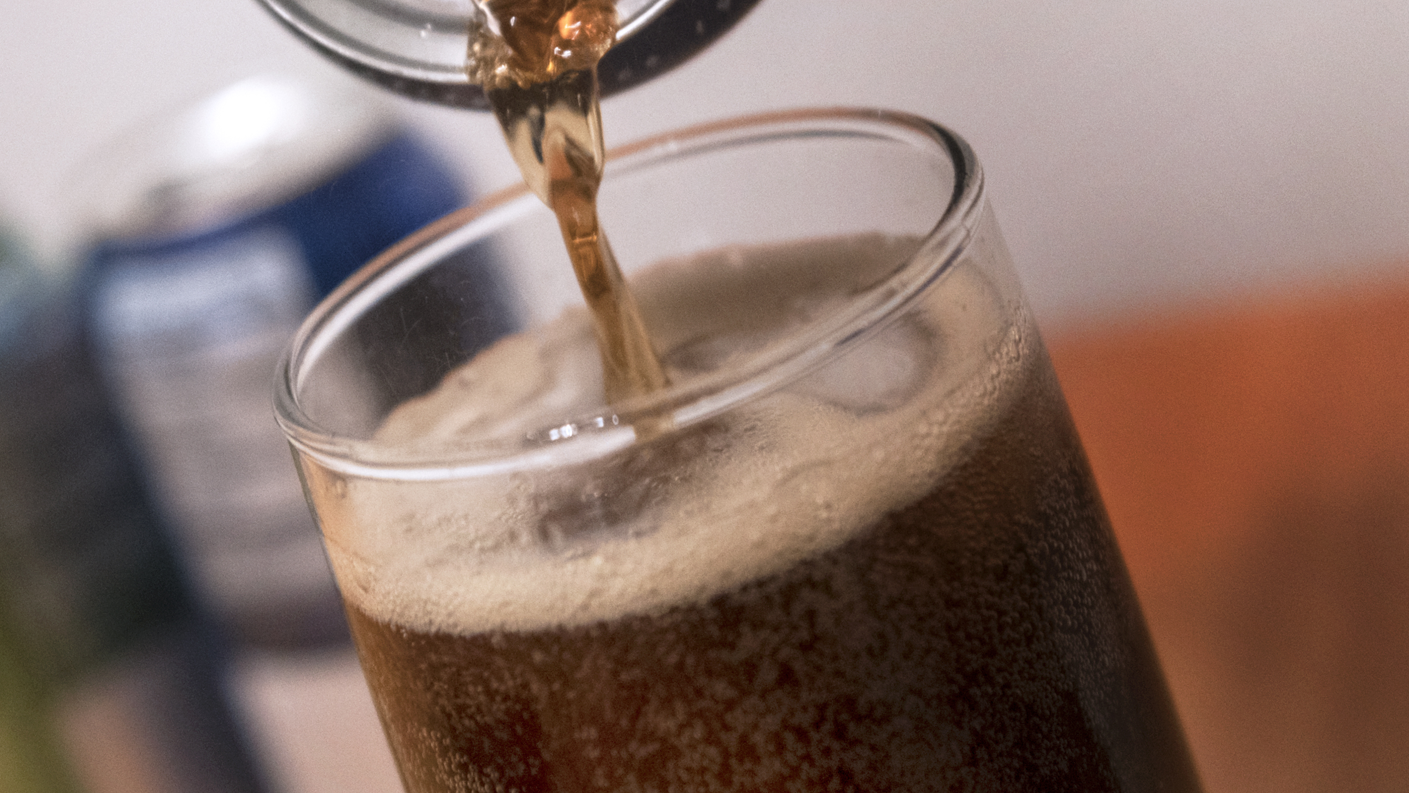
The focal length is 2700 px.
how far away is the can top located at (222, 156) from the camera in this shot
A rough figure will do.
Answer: Roughly 42 centimeters.
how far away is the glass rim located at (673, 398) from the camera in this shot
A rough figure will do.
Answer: Roughly 26 centimeters.
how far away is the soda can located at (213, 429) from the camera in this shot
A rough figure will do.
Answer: Roughly 40 centimeters.
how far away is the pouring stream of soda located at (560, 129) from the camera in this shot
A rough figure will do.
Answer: Roughly 29 centimeters.
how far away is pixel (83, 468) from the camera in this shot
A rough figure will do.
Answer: Roughly 43 centimeters.
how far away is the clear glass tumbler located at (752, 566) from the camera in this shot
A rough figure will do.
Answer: Roughly 26 centimeters.
